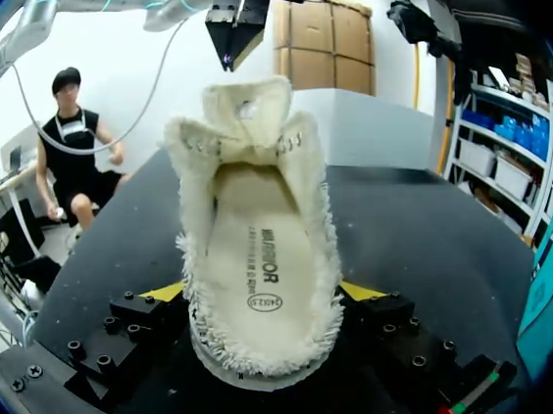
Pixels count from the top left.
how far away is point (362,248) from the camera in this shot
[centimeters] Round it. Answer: 17
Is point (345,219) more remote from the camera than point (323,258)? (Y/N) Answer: Y
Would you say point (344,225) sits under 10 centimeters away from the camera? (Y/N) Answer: N
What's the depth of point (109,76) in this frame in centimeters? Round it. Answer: 97
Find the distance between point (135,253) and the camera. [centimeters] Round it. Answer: 14
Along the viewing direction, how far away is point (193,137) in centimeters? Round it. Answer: 12
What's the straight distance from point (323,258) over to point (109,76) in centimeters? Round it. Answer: 189
